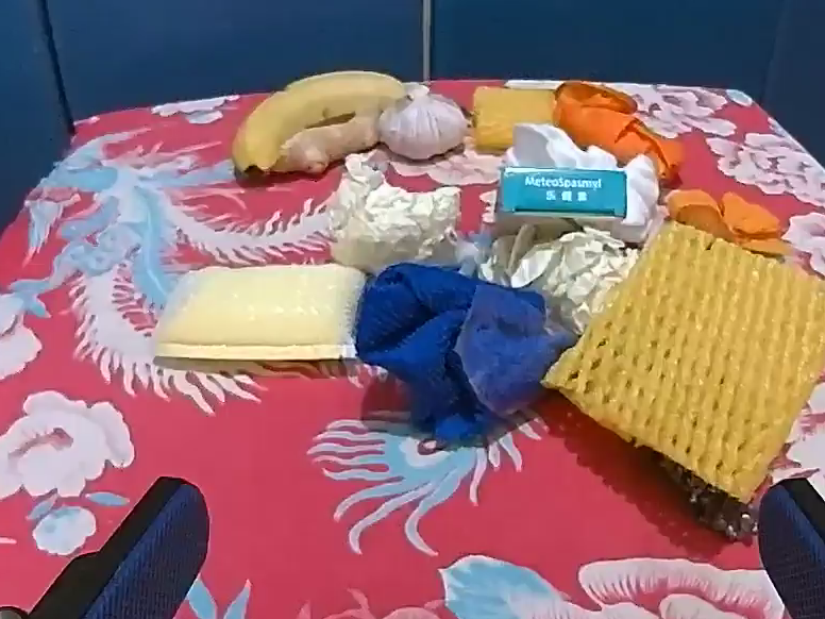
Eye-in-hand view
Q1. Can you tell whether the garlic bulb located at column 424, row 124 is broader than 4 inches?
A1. Nope

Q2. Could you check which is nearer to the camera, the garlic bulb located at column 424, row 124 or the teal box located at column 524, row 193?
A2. teal box

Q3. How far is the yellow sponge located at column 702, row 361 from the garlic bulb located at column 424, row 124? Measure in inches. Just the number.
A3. 9.7

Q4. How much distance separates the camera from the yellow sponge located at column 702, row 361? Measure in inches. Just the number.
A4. 8.0

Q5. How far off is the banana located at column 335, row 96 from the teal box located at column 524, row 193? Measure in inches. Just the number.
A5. 9.2

